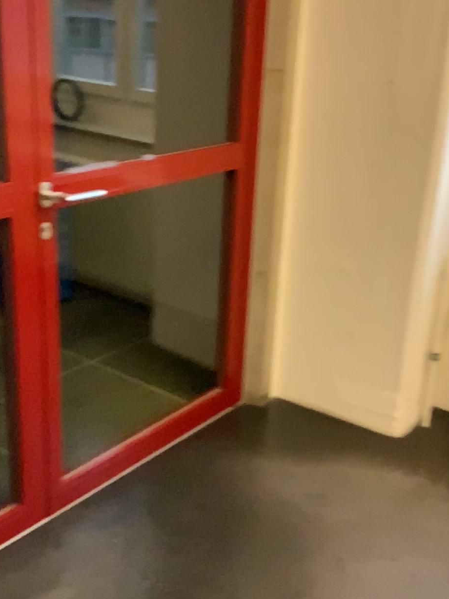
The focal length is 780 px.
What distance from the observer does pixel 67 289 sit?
4226 millimetres

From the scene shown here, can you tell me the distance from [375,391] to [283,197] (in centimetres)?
83

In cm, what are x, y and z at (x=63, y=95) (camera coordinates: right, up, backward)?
(-83, 106, -404)

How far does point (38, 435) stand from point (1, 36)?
3.78 ft

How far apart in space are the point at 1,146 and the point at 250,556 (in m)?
1.39

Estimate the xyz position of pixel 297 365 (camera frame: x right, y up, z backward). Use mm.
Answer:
(302, -273, -3219)

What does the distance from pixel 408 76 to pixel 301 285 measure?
2.95 ft

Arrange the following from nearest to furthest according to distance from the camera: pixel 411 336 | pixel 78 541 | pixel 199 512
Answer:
pixel 78 541, pixel 199 512, pixel 411 336

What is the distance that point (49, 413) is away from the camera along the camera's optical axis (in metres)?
2.38

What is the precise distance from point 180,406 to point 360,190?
1.10 m

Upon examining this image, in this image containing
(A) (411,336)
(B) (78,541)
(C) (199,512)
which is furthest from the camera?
(A) (411,336)

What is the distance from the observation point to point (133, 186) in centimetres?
236

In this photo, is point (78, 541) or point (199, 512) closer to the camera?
point (78, 541)

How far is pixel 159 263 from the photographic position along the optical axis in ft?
12.1

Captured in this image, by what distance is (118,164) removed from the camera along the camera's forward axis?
8.07 ft

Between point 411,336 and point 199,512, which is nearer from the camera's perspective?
point 199,512

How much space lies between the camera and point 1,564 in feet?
7.49

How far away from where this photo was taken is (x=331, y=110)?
2.83 metres

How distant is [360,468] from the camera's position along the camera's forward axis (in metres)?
2.87

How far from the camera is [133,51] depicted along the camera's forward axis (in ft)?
12.5

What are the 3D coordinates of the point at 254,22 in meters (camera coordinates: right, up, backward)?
(0.10, 0.97, -2.74)

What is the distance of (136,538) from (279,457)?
2.30 ft
